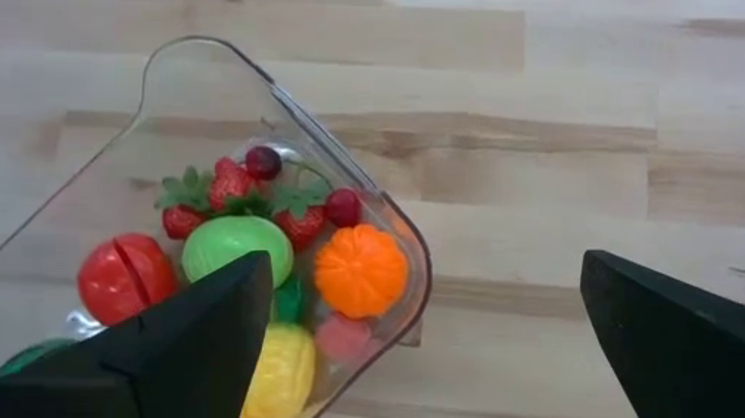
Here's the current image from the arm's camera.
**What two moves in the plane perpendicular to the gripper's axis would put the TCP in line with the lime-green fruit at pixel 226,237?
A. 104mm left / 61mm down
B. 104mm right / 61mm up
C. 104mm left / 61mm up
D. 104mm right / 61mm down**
A. 104mm left / 61mm down

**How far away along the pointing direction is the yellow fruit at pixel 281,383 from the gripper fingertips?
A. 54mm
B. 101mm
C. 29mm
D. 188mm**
B. 101mm

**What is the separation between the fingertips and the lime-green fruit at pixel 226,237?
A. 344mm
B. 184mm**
B. 184mm

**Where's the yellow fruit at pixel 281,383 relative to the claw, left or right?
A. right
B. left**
B. left

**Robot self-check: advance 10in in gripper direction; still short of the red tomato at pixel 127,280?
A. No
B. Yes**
A. No

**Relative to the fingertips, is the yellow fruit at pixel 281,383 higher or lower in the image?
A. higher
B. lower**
B. lower

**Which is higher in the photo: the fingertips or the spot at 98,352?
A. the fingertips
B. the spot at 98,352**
A. the fingertips

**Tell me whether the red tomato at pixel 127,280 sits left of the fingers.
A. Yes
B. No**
A. Yes

